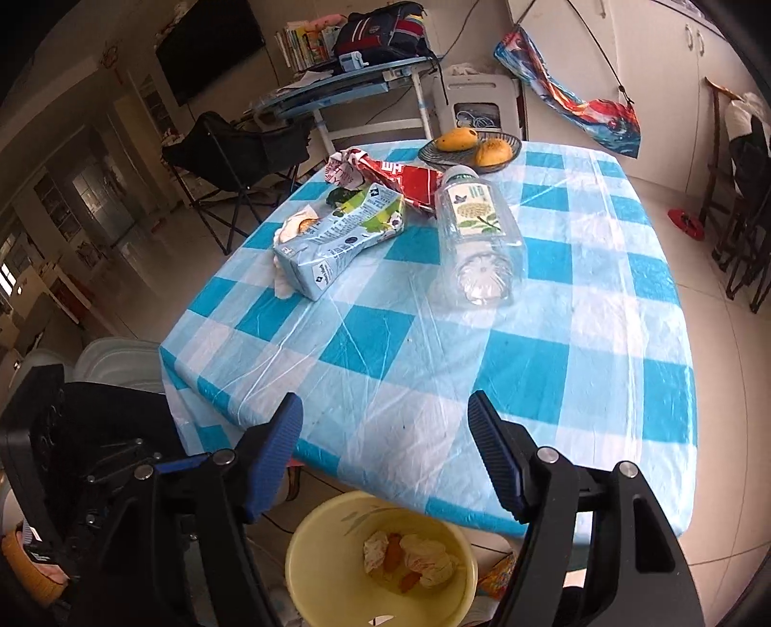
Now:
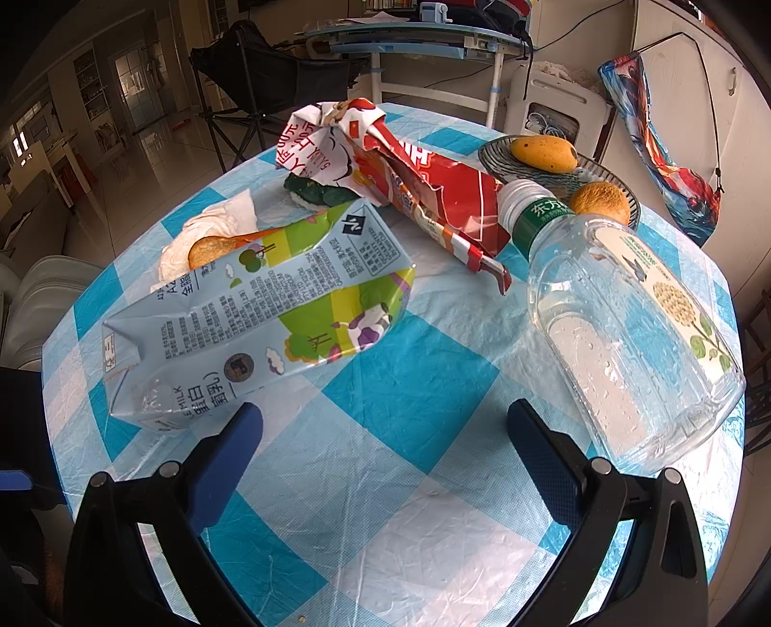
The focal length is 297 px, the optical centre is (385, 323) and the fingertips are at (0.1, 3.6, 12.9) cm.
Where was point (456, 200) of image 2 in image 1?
[415, 186]
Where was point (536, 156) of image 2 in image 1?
[451, 144]
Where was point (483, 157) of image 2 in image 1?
[422, 157]
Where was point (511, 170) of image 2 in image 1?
[440, 158]
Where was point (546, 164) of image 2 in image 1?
[459, 146]
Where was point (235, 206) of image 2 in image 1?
[309, 209]
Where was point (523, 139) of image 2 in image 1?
[441, 138]
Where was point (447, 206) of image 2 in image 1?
[411, 190]
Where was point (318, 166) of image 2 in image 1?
[346, 181]
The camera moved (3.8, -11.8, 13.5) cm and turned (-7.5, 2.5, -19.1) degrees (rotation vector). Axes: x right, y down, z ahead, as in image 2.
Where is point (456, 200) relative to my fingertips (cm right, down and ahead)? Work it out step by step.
In image 1: (415, 186)
Lens distortion: too large to triangulate
Depth by eye ~ 14.5 cm
Right of the camera ~ 3.7 cm
Down from the camera ~ -6.5 cm
Offset = (right, down, depth) - fingertips = (3.7, -6.5, 14.5) - (0.1, 3.6, 12.9) = (3.6, -10.1, 1.6) cm
Between the fingers? no
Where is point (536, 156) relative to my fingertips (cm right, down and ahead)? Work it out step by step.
In image 1: (451, 144)
Lens distortion: too large to triangulate
Depth by eye ~ 20.5 cm
Right of the camera ~ 13.2 cm
Down from the camera ~ -14.5 cm
Offset = (right, down, depth) - fingertips = (13.2, -14.5, 20.5) - (0.1, 3.6, 12.9) = (13.1, -18.1, 7.6) cm
Between the fingers? no
